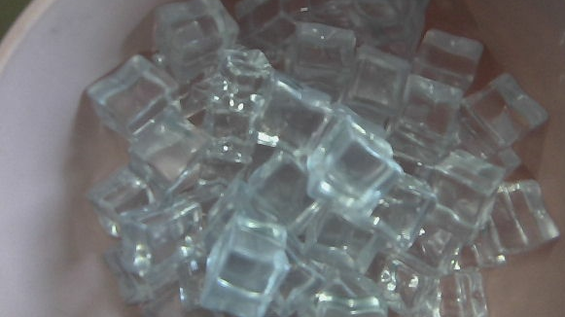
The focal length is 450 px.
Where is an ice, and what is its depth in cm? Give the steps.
Position in the image: (137, 90)
Opposite edges: (101, 118), (163, 71)
Apparent size = √((163 − 101)² + (118 − 71)²) = 78 px
True size ≈ 2.8 cm
Depth = focal length × true size / apparent size = 450 × 2.8 / 78 = 16.2 cm
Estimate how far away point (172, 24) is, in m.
0.162
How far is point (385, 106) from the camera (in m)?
0.163
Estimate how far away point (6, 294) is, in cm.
13.8
